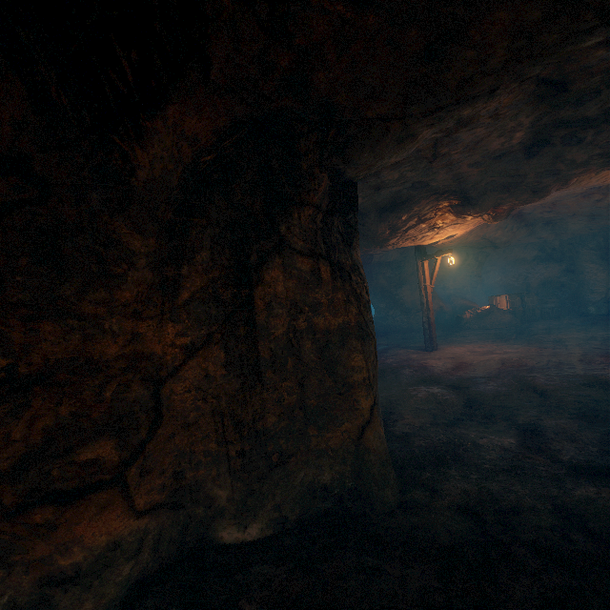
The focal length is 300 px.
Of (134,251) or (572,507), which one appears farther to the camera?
(572,507)

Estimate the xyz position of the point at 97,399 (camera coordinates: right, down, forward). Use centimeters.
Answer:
(-172, 79, 253)

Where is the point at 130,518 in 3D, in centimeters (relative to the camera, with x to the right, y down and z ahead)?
(-167, 204, 291)

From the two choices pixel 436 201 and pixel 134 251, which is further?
pixel 436 201

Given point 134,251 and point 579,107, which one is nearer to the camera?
point 134,251

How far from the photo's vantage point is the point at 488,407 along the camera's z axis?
6551mm

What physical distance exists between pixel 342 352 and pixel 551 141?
19.0 ft

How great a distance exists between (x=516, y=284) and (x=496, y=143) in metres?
19.8

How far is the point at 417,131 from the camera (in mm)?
3604

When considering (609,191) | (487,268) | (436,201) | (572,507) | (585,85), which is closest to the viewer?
(572,507)

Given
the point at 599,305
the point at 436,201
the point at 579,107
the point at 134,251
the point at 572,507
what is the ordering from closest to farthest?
the point at 134,251 → the point at 572,507 → the point at 579,107 → the point at 436,201 → the point at 599,305

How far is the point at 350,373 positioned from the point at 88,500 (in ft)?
10.0

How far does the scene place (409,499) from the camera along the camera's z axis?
3.85m

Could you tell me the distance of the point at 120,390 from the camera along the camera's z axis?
104 inches

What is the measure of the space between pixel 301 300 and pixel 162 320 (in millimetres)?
1682

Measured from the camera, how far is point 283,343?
3.80 m

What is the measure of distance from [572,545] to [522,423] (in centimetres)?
300

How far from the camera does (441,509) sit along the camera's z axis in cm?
363

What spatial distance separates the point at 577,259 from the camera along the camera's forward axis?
1962 centimetres

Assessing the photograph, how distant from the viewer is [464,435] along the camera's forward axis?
5.43 metres

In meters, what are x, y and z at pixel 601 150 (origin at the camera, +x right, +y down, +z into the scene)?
(5.67, -2.96, 5.83)

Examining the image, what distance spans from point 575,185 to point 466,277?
15.1 metres

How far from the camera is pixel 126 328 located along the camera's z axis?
2.64 m
